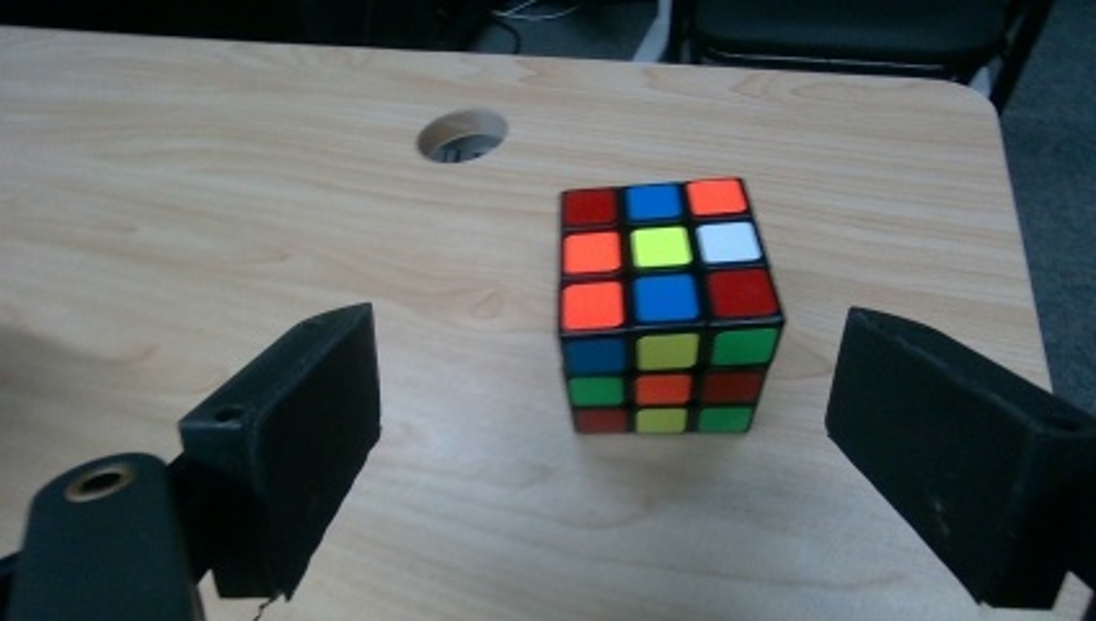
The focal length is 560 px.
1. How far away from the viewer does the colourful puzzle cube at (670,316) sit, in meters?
0.138 m
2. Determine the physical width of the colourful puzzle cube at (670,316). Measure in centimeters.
5.4 cm
